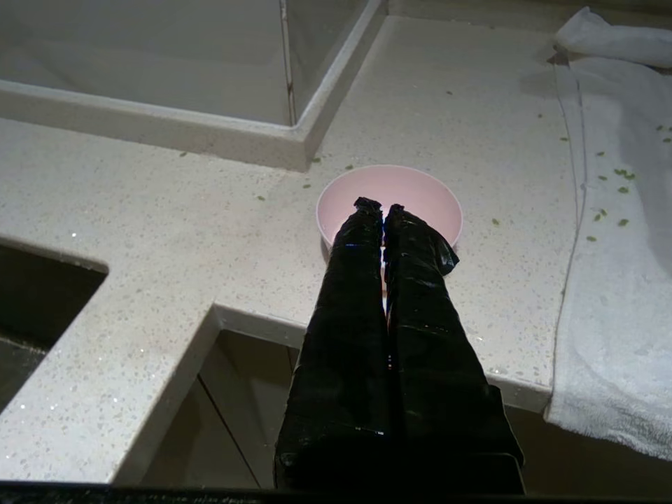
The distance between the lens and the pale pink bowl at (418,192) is 42.8 centimetres.
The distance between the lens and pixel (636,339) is 35.9 centimetres.
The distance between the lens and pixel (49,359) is 36.0 centimetres.
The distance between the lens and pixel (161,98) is 49.5 centimetres.
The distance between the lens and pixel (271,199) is 46.9 centimetres.
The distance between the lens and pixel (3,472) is 30.6 centimetres.
